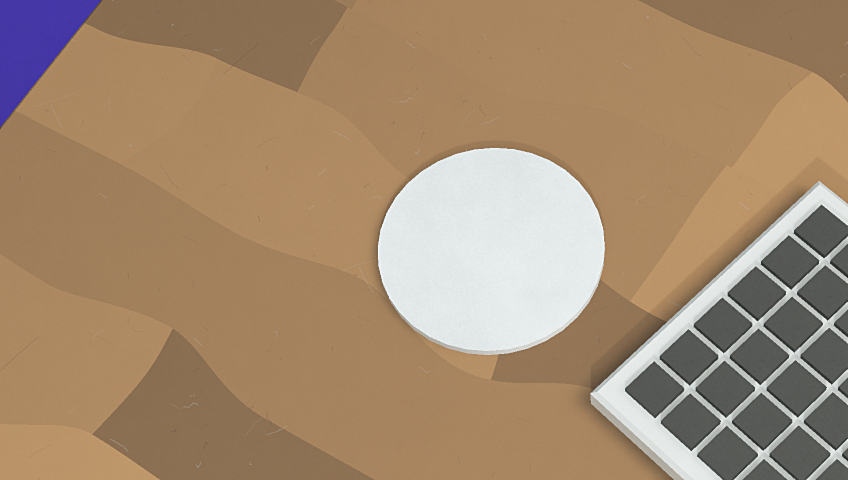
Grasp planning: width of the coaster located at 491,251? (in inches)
3.6 in
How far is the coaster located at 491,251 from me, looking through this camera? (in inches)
32.5 in
